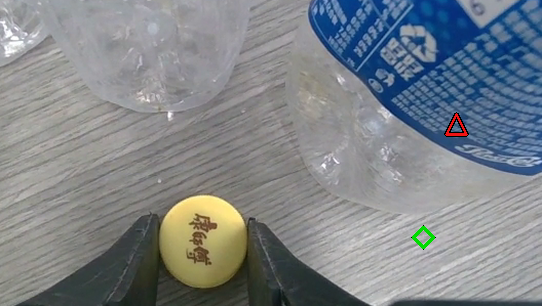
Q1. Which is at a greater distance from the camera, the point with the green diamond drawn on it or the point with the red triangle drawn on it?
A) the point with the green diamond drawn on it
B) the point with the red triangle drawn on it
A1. A

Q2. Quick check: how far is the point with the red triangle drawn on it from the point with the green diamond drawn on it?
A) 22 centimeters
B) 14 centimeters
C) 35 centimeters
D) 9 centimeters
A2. D

